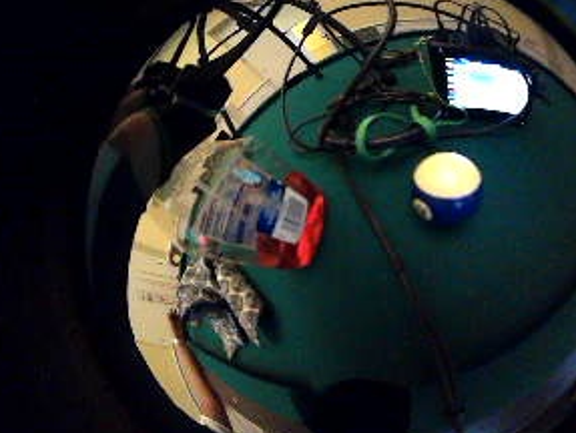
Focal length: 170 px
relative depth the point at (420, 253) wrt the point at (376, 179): -54 millimeters.
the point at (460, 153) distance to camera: 89 millimeters.
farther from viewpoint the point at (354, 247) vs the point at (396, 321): The point at (354, 247).
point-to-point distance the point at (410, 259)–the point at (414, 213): 42 millimeters.
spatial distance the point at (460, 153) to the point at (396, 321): 177 millimeters.
